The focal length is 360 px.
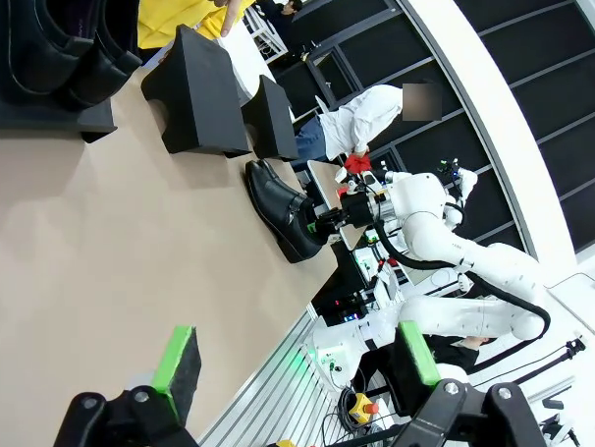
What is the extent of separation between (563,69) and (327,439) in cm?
470.5

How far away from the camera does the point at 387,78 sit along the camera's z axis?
14.334 ft

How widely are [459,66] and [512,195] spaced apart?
1708 millimetres

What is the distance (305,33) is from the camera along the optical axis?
4592 millimetres

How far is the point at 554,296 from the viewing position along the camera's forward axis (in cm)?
344.7

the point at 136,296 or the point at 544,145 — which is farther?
the point at 544,145

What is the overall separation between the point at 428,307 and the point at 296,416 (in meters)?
0.45

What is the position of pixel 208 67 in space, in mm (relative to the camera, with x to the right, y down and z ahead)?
(-174, -307, 639)

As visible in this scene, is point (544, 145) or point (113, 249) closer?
point (113, 249)

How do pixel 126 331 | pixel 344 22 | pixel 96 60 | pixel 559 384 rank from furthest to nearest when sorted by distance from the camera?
pixel 344 22 > pixel 559 384 > pixel 126 331 > pixel 96 60

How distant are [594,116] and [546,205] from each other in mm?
1381

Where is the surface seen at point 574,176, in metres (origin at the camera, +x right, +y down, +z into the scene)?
(3.408, -0.607, 3.411)

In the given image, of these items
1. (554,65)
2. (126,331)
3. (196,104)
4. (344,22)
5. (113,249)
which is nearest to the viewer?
(126,331)

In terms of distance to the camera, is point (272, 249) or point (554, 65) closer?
point (272, 249)

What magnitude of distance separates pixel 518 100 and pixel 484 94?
444mm

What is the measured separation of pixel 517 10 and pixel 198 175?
15.572 ft

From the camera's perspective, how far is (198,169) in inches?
25.76

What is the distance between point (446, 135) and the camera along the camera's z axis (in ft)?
13.63

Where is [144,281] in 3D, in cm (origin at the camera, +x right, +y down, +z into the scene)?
(-18.8, 7.0, 40.7)

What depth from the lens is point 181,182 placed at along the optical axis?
580mm

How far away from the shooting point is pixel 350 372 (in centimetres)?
103.0

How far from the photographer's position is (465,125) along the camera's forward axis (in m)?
4.03

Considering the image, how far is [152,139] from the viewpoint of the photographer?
55.3 centimetres
